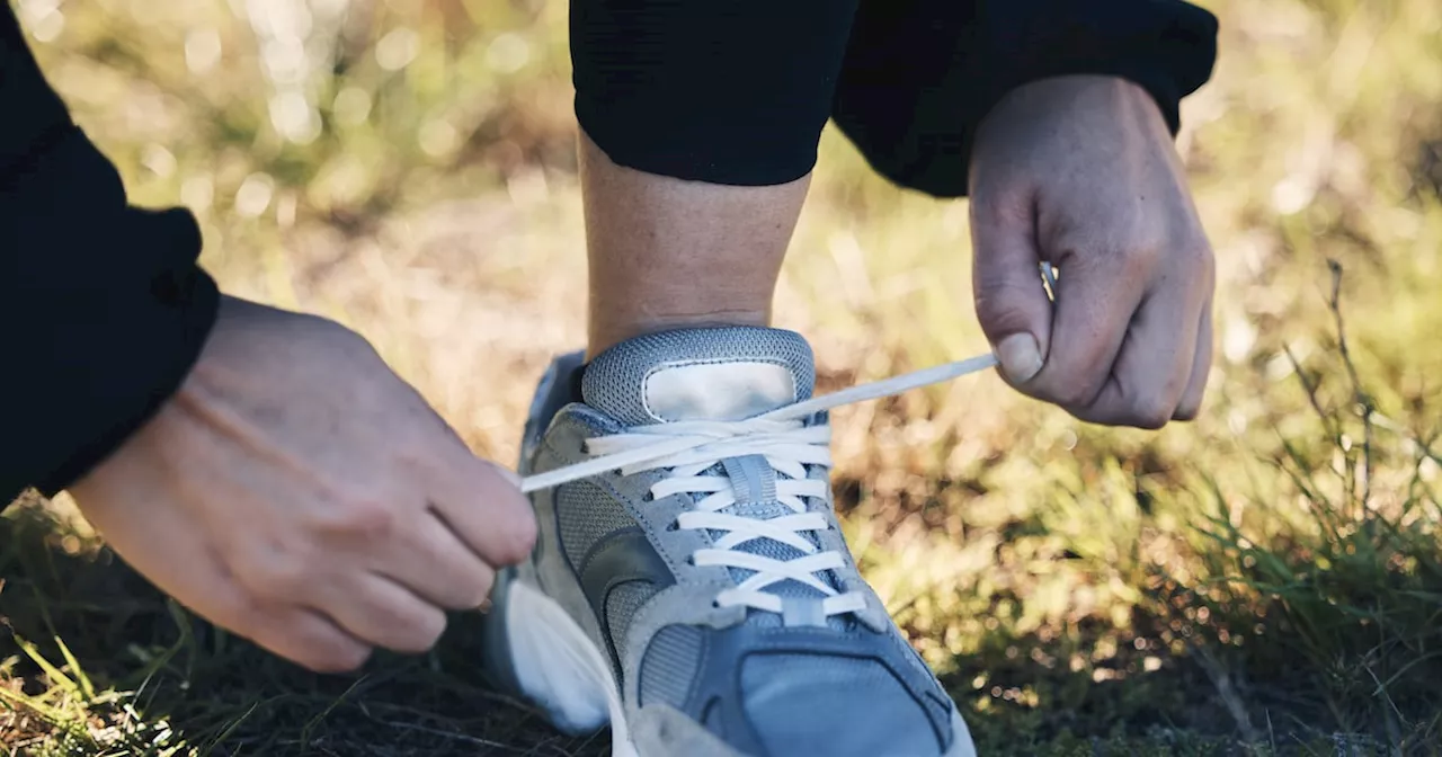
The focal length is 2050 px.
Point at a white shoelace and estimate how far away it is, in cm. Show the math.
Position in the image: (789, 484)
Opposite edges: (521, 489), (993, 364)
Size in pixels = √((993 - 521)² + (489 - 364)²) = 488 px
True size ≈ 15.8 cm
Distance from the camera = focal length · true size / size in pixels = 2050 · 15.8 / 488 = 66.4 cm
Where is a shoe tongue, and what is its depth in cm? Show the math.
Position in the image: (700, 375)
Opposite edges: (581, 386), (812, 364)
Size in pixels = √((812 - 581)² + (386 - 364)²) = 232 px
True size ≈ 7.5 cm
Distance from the camera = focal length · true size / size in pixels = 2050 · 7.5 / 232 = 66.3 cm
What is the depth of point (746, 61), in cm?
62.6
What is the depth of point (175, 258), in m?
0.53
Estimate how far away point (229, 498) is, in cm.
53.7
